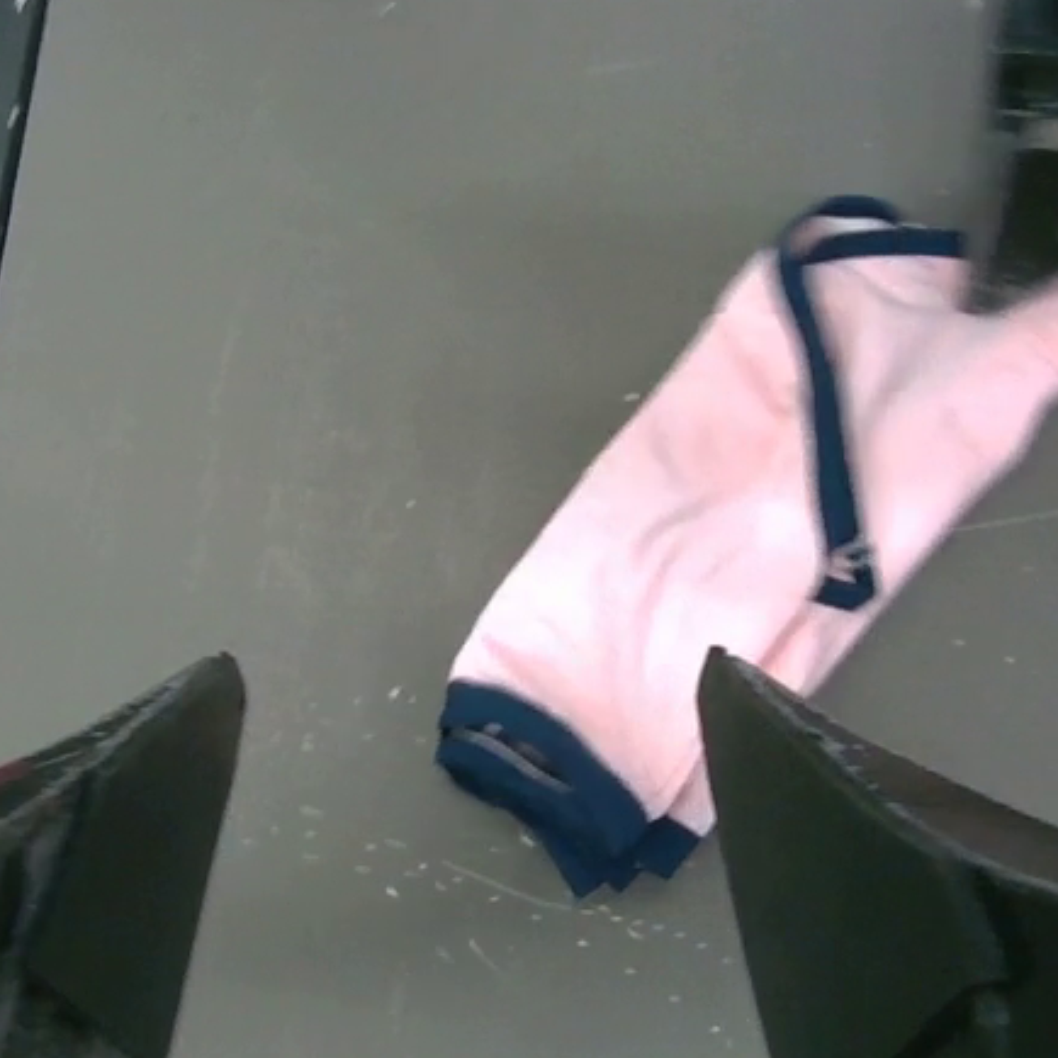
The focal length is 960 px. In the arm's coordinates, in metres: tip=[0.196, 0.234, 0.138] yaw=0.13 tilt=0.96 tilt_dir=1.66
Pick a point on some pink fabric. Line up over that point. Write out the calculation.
Pink fabric: at (684, 546)
Where the gripper would land: (449, 663)
Offset right in the picture ~ 0.066 m
Offset up in the picture ~ 0.033 m
Picture right, in the arm's axes = (cos(yaw), sin(yaw)) = (cos(0.13), sin(0.13)) = (0.992, 0.130)
Picture up, in the arm's axes = (-sin(yaw), cos(yaw)) = (-0.130, 0.992)
Move = offset right * picture right + offset up * picture up = 0.066 * (0.992, 0.130) + 0.033 * (-0.130, 0.992) = (0.061, 0.041) m
Goal = tip + move = (0.196, 0.234) + (0.061, 0.041) = (0.257, 0.275) m
Length of the move = sqrt(0.061**2 + 0.041**2) = 0.073 m
Already lined up (within 0.02 m)? 0.073 >= 0.02, so no
